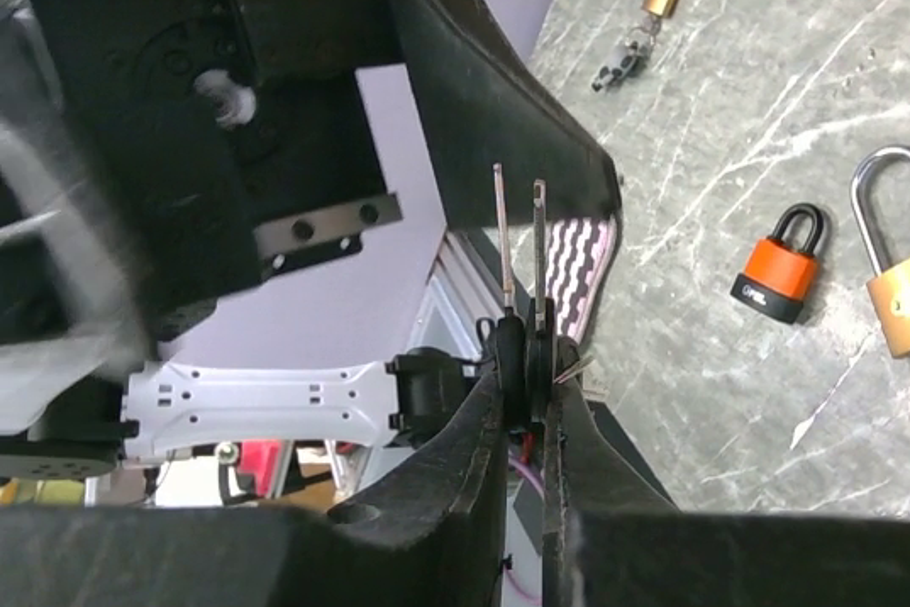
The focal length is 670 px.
(1) Is the orange padlock too wide for a 0.053 meters grip? Reply YES or NO.
Solution: NO
(2) Keeping the camera still, which direction would the black shackle have to move to be centred left-to-right in the image? Answer left or right.
Solution: Left
